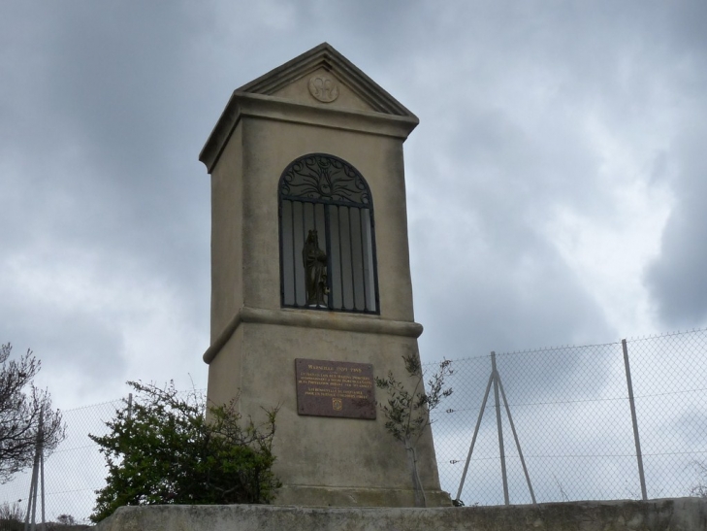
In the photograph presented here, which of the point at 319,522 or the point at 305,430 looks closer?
the point at 319,522

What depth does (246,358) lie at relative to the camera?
1026 cm

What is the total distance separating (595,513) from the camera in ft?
24.8

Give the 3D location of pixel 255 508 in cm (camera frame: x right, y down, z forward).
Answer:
(-62, 154, 697)

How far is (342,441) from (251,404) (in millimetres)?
935

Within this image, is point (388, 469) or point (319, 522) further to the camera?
point (388, 469)

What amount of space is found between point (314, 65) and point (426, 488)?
4.58 metres

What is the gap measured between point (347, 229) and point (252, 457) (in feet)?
11.0

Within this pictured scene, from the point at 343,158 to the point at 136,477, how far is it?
4.14 m

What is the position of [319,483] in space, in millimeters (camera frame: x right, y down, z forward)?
(-309, 1986, 9977)

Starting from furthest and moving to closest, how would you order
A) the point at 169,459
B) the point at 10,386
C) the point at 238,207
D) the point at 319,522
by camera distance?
the point at 10,386 → the point at 238,207 → the point at 169,459 → the point at 319,522

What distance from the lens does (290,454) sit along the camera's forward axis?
9.97 meters

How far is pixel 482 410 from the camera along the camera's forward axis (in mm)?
11132

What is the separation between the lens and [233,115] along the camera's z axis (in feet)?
37.5

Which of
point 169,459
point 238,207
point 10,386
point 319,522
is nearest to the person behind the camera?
point 319,522

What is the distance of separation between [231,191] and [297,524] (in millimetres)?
5107

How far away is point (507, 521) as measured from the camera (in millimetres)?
7429

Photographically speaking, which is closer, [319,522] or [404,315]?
[319,522]

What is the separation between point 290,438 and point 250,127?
3265 mm

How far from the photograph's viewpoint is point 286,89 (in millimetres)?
11547

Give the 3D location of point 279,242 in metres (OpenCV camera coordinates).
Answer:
(-0.73, -0.23, 10.92)

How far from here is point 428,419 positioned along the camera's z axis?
10742 millimetres

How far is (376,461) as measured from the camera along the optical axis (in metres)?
10.3
